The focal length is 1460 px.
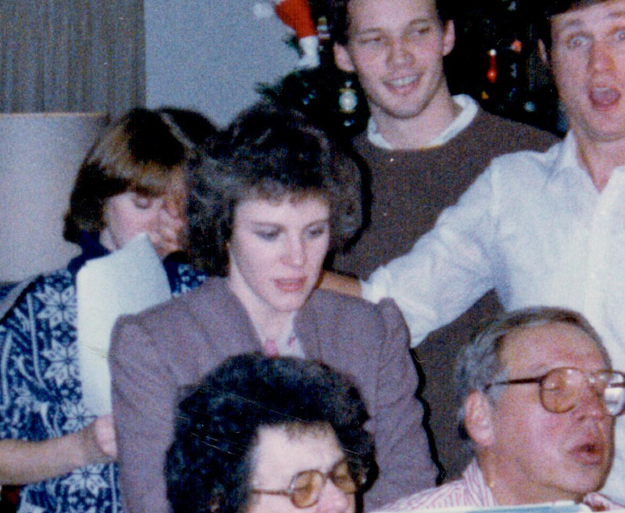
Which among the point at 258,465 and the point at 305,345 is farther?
the point at 305,345

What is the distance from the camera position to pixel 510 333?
228 centimetres

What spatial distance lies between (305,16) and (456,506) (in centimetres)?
269

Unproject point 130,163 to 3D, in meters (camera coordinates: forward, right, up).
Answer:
(2.81, -0.35, 0.18)

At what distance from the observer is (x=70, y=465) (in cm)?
248

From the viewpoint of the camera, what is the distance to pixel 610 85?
2.56m

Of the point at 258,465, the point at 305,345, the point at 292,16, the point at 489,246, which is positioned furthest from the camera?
the point at 292,16

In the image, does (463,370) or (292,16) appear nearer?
(463,370)

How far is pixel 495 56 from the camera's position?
4.34 m

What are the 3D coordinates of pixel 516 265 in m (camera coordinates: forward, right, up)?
(2.74, 0.37, -0.02)

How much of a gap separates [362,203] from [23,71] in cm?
426

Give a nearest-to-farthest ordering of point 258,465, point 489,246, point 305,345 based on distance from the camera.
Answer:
1. point 258,465
2. point 305,345
3. point 489,246

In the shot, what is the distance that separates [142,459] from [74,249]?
283cm

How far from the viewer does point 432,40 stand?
287 cm

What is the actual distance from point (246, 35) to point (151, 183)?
4.36 metres

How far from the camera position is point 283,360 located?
1906 mm

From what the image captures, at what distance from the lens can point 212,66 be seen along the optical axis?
706cm

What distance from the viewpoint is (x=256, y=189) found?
7.23 ft

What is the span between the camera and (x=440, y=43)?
2.90 m

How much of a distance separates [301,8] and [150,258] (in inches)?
82.2

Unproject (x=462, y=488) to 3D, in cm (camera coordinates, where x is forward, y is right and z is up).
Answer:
(227, 23, -35)

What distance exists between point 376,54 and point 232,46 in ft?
14.0
